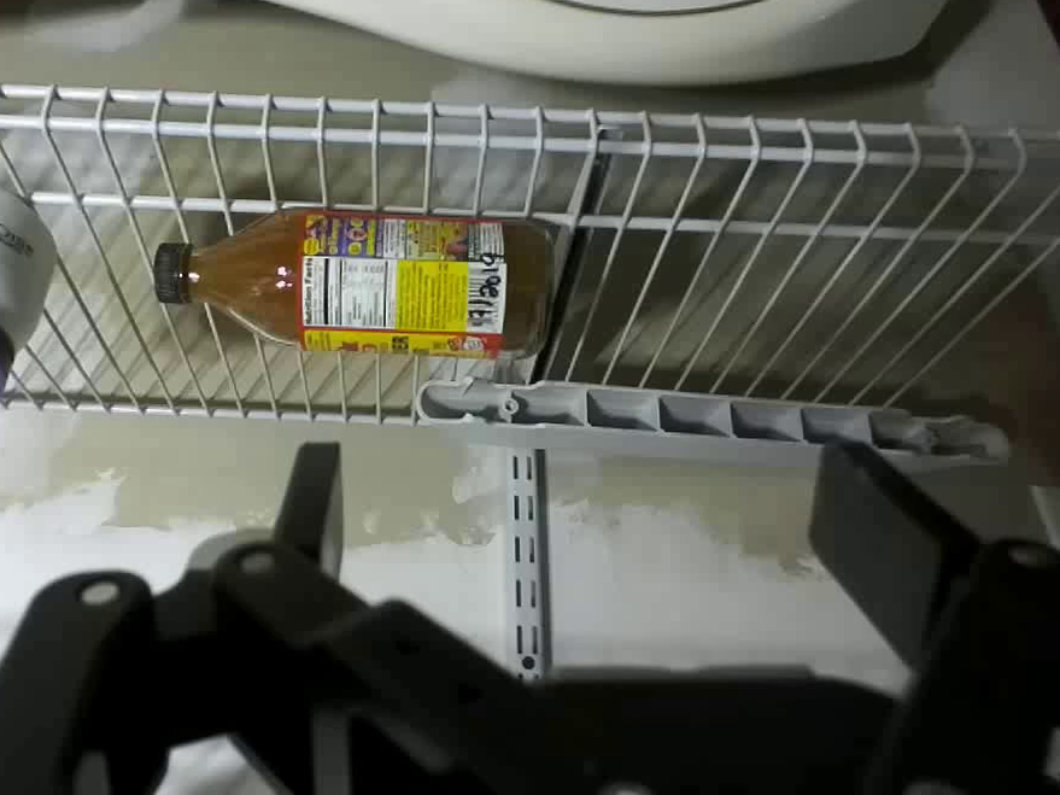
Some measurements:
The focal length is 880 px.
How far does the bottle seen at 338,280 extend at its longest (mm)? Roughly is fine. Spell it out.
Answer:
one hundred eighty-nine millimetres
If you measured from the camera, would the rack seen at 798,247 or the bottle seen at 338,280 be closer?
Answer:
the bottle
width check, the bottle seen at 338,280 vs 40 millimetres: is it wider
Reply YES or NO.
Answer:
YES
